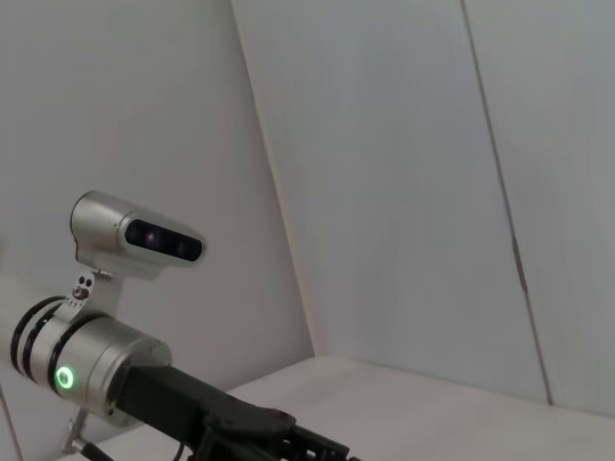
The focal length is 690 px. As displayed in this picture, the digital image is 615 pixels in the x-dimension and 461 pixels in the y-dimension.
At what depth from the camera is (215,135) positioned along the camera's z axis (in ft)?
2.589

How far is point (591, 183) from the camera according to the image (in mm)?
477

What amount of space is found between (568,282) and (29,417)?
51.8cm

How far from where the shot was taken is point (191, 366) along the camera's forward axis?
76.5 cm

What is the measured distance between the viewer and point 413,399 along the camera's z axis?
0.622 metres

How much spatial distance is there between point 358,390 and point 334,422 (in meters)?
0.070

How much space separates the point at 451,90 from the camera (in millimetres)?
565

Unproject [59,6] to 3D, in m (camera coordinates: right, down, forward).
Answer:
(-0.250, -0.227, 0.718)

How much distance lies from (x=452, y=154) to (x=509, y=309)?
138 millimetres

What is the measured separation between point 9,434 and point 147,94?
0.369 m

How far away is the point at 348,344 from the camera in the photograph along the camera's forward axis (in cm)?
77.5

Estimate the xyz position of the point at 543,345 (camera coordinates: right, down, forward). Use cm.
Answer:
(18.8, 9.1, 54.5)

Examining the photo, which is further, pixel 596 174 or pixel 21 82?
pixel 21 82

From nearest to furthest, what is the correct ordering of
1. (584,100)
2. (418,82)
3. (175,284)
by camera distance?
(584,100), (418,82), (175,284)

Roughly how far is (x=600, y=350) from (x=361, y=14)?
1.173ft

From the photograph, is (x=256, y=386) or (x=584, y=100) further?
(x=256, y=386)

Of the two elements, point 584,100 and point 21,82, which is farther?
point 21,82

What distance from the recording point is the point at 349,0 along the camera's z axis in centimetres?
64.4

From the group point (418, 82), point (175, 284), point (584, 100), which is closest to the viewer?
point (584, 100)

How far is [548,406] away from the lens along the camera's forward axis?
552mm

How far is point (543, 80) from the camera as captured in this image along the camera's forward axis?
49.0 centimetres

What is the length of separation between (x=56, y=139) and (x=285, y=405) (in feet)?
1.155

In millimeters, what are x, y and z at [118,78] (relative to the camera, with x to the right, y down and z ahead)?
(-199, -161, 742)
